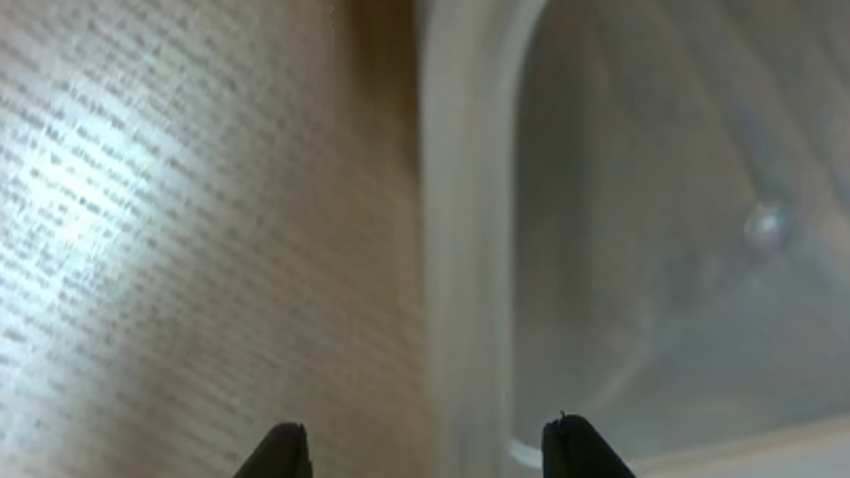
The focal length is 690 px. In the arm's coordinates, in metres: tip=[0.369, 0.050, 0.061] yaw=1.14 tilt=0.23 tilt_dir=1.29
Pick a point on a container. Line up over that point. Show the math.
Container: pixel (779, 28)
Going straight down, the gripper lands at: (386, 227)
Offset right in the picture ≈ 0.092 m
Offset up in the picture ≈ 0.044 m
Picture right, in the arm's axes = (cos(yaw), sin(yaw)) = (cos(1.14), sin(1.14)) = (0.418, 0.909)
Picture up, in the arm's axes = (-sin(yaw), cos(yaw)) = (-0.909, 0.418)
Move = offset right · picture right + offset up · picture up = 0.092 · (0.418, 0.909) + 0.044 · (-0.909, 0.418) = (-0.002, 0.102) m
Goal = tip + move = (0.369, 0.050) + (-0.002, 0.102) = (0.367, 0.152) m
Distance to move = √((-0.002)² + 0.102²) = 0.102 m
Already lined up (within 0.02 m)? 0.102 ≥ 0.02, so no
